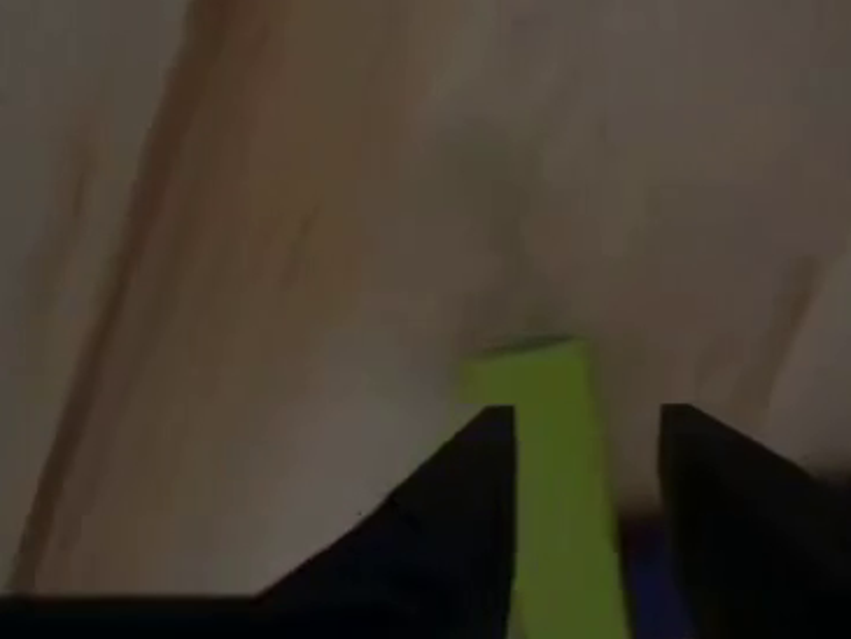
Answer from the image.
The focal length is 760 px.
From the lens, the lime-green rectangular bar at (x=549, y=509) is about 0.150 m away.
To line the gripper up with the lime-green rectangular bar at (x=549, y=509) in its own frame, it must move 0.033 m down.
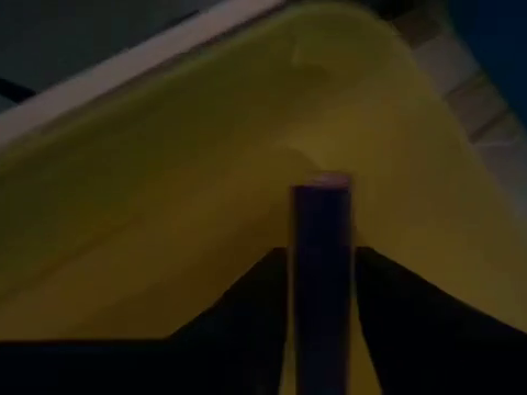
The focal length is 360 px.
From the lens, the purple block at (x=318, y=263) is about 0.096 m away.
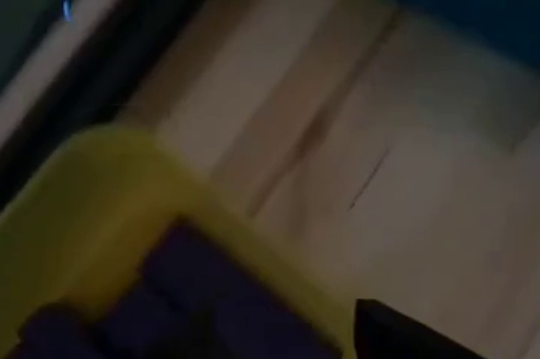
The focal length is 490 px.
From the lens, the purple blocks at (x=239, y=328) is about 0.158 m away.
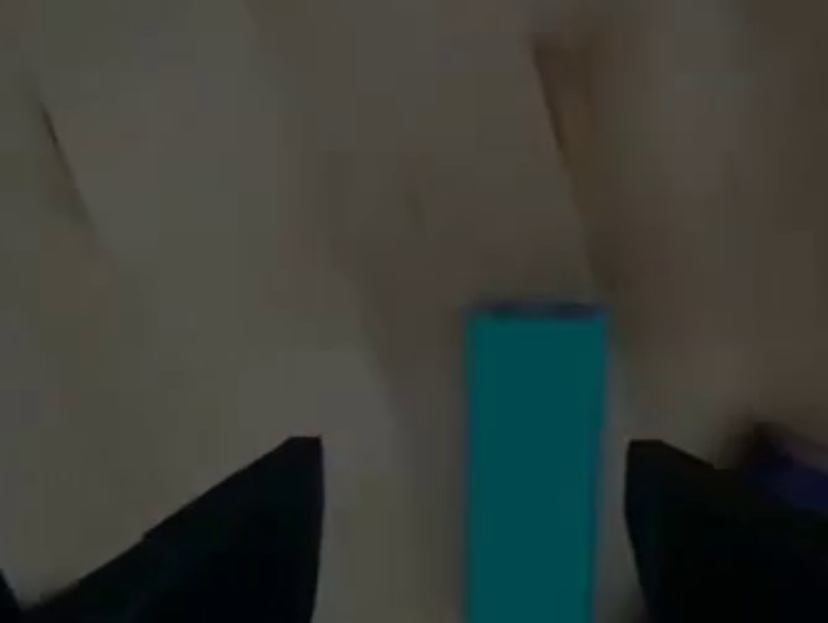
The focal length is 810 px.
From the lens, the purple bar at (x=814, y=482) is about 0.143 m away.
